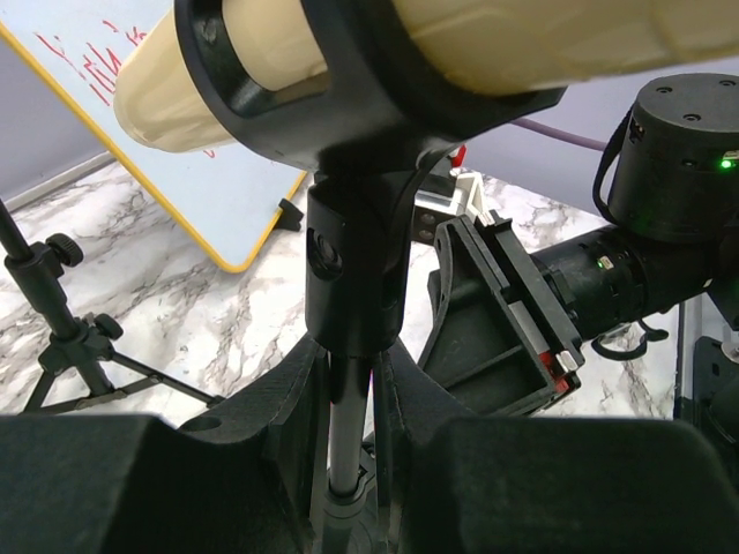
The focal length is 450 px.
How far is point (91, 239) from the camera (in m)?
0.490
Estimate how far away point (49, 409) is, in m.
0.316
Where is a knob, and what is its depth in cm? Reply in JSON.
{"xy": [67, 251], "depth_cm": 26.7}
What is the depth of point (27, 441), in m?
0.033
